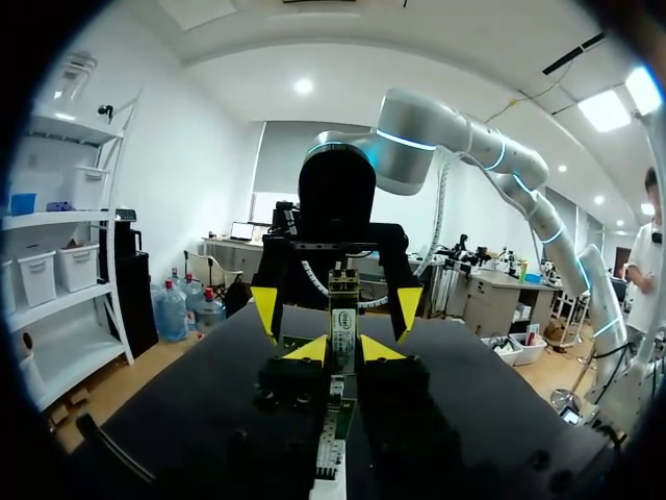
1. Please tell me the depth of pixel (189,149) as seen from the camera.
176.3 centimeters from the camera.
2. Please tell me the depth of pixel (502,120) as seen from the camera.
167.0 centimeters from the camera.
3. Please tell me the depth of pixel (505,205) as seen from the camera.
275.7 centimeters from the camera.
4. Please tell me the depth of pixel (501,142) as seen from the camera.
30.0 centimeters from the camera.
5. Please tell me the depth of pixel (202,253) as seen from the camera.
236.3 centimeters from the camera.
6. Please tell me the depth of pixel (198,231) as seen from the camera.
223.3 centimeters from the camera.
